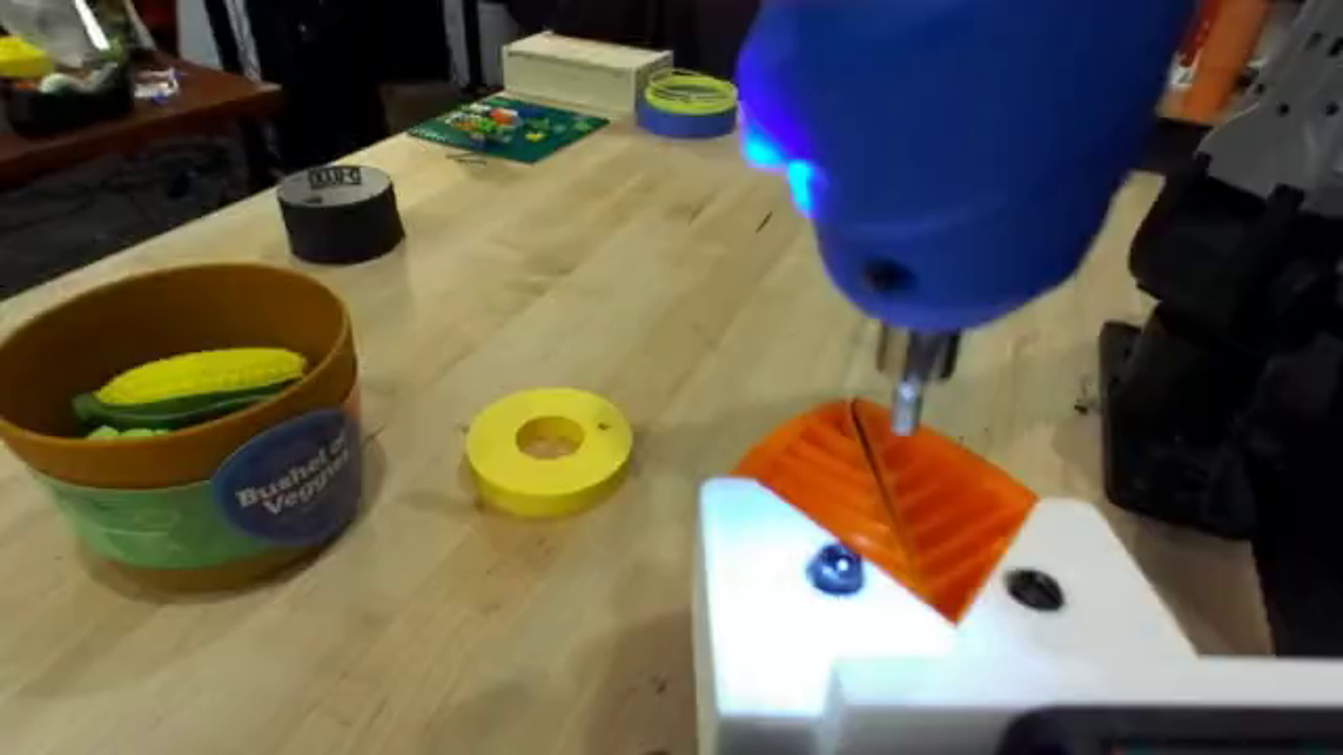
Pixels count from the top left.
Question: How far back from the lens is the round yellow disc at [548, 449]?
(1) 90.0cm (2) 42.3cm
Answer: (2) 42.3cm

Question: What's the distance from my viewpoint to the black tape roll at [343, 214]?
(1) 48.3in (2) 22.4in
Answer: (2) 22.4in

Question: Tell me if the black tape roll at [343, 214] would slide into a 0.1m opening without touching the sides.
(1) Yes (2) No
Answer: (1) Yes

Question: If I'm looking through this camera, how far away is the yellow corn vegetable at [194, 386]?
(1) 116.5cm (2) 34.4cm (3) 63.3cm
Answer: (2) 34.4cm

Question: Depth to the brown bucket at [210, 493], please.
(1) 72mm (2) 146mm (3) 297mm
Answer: (3) 297mm

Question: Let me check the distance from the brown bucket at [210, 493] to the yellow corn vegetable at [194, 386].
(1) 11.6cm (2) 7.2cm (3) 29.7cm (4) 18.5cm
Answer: (2) 7.2cm

